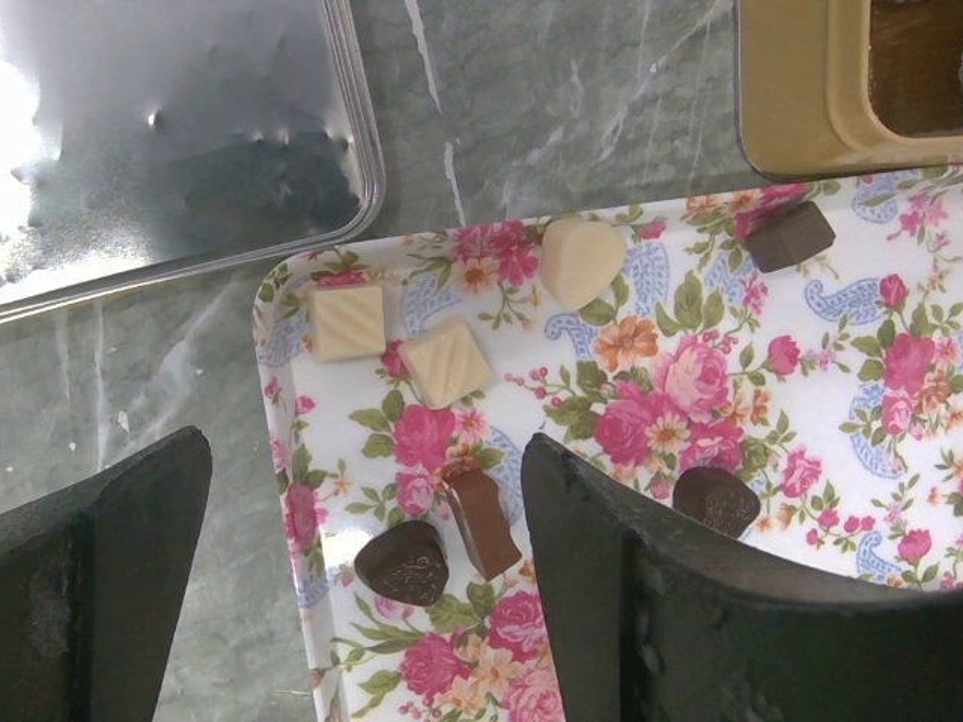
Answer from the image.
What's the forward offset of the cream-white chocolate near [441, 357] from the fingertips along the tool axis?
Approximately 0.065 m.
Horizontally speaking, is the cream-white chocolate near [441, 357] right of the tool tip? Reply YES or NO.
YES.
